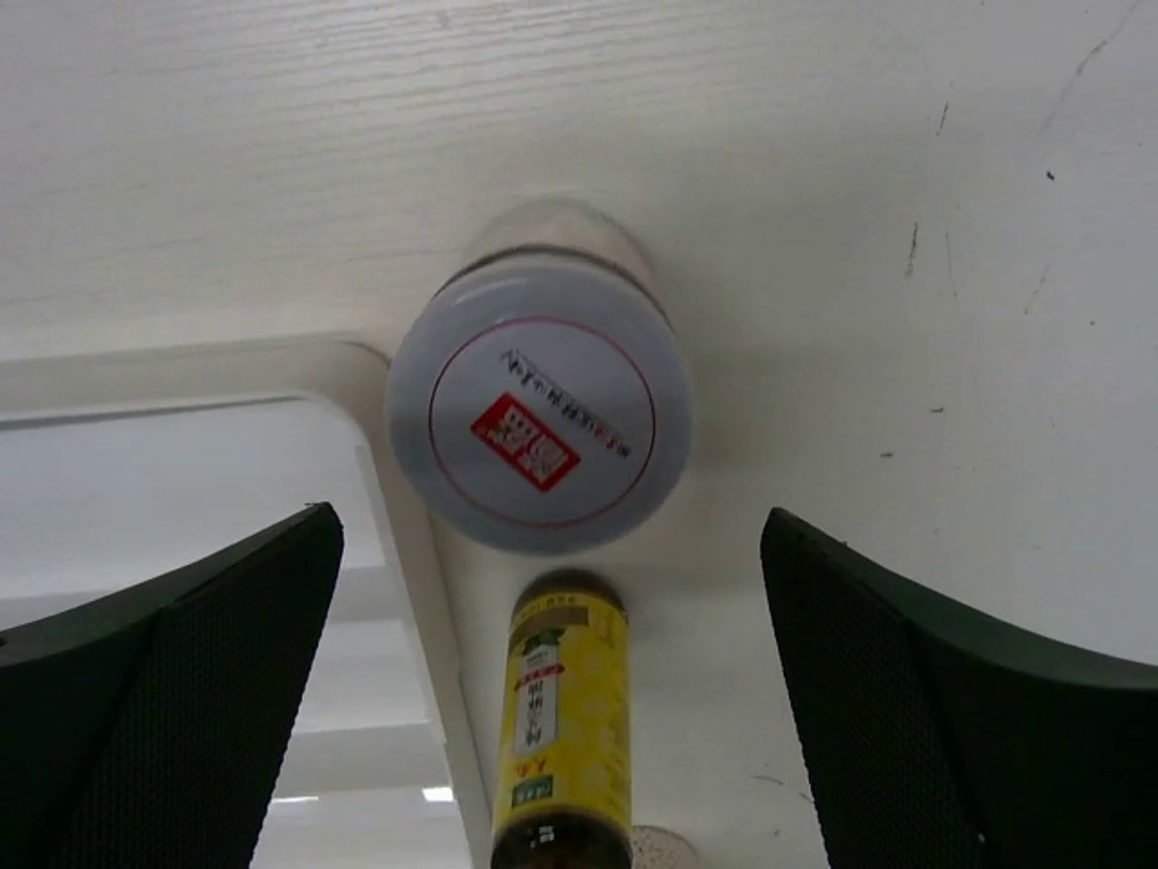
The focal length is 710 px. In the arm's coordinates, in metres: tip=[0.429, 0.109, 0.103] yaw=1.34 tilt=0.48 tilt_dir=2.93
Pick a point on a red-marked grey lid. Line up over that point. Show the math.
Red-marked grey lid: at (540, 397)
Spot straight below the gripper: (549, 524)
Error right in the image ≈ -0.002 m
Error up in the image ≈ 0.028 m
Image right, in the arm's axes = (cos(yaw), sin(yaw)) = (cos(1.34), sin(1.34)) = (0.229, 0.973)
Image up, in the arm's axes = (-sin(yaw), cos(yaw)) = (-0.973, 0.229)
Move = error right × image right + error up × image up = -0.002 × (0.229, 0.973) + 0.028 × (-0.973, 0.229) = (-0.028, 0.004) m
New position = tip + move = (0.429, 0.109) + (-0.028, 0.004) = (0.401, 0.113) m
Distance to move = √((-0.028)² + 0.004²) = 0.028 m
Lined up to begin with (within 0.02 m)? 0.028 ≥ 0.02, so no
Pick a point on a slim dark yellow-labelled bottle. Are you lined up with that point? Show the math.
Slim dark yellow-labelled bottle: at (565, 752)
Spot straight below the gripper: (549, 524)
Error right in the image ≈ 0.003 m
Error up in the image ≈ -0.078 m
Image right, in the arm's axes = (cos(yaw), sin(yaw)) = (cos(1.34), sin(1.34)) = (0.229, 0.973)
Image up, in the arm's axes = (-sin(yaw), cos(yaw)) = (-0.973, 0.229)
Move = error right × image right + error up × image up = 0.003 × (0.229, 0.973) + (-0.078) × (-0.973, 0.229) = (0.077, -0.015) m
New position = tip + move = (0.429, 0.109) + (0.077, -0.015) = (0.506, 0.094) m
Distance to move = √(0.077² + (-0.015)²) = 0.078 m
Lined up (within 0.02 m)? 0.078 ≥ 0.02, so no
